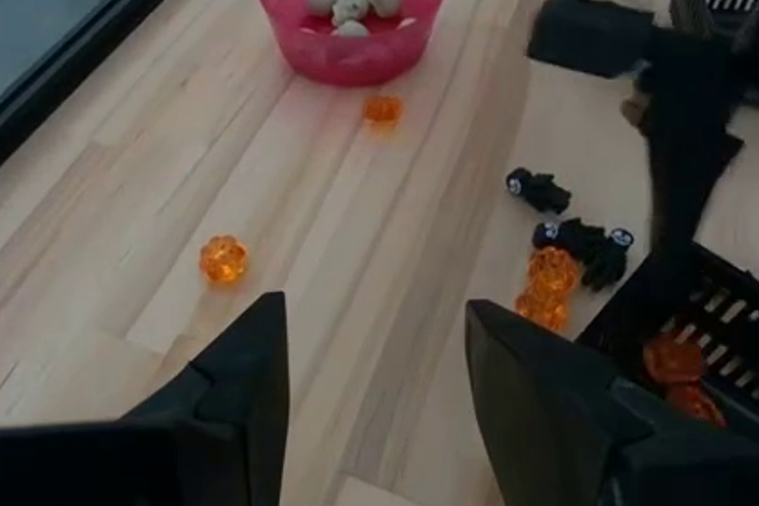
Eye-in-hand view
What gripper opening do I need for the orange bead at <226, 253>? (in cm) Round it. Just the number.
2

